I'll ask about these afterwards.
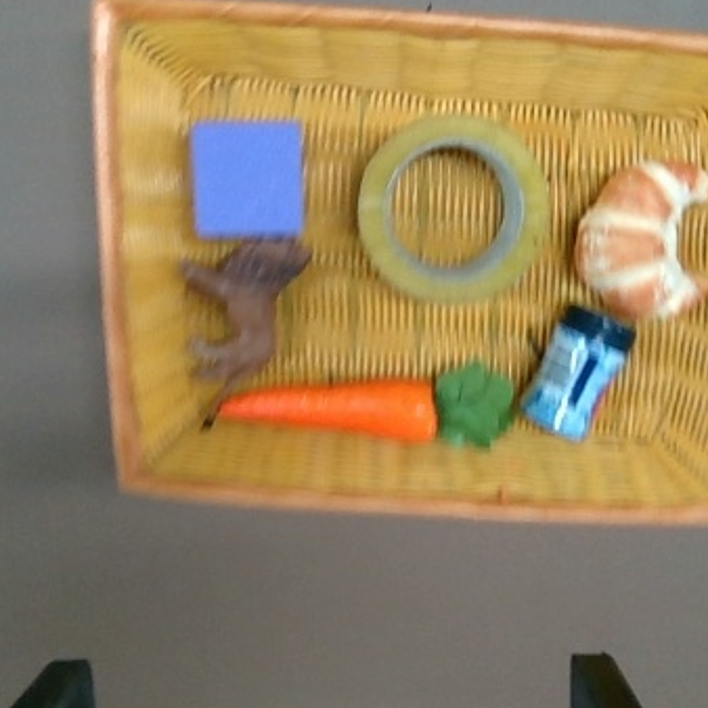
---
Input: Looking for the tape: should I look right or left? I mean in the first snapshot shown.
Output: right
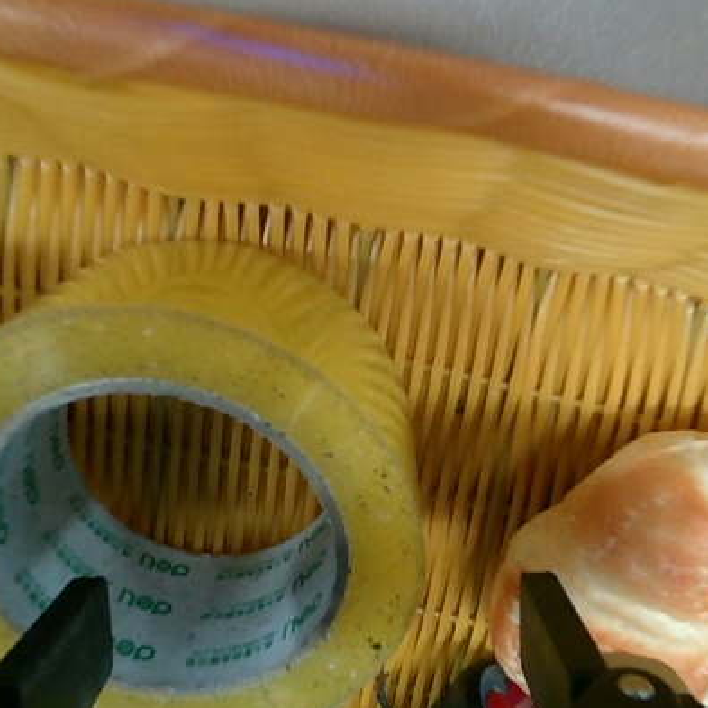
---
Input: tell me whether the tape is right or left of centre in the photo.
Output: left
